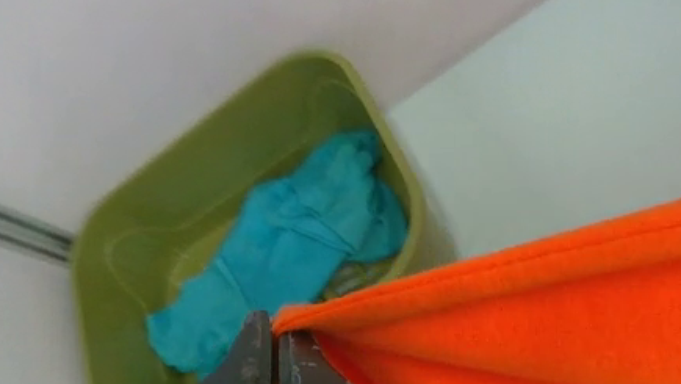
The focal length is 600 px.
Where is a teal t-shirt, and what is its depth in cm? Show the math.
Position in the image: (279, 248)
Edge pixels: (148, 335), (384, 181)
Apparent span = sqrt((384 - 148)**2 + (335 - 181)**2) = 282 px
Real span ~ 32.0 cm
Distance from the camera = focal length * real span / apparent span = 600 * 32.0 / 282 = 68.1 cm
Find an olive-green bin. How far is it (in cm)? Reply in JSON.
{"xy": [129, 271], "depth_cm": 71.1}
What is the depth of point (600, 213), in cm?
53.8
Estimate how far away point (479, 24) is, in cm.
63.0
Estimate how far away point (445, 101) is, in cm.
66.3
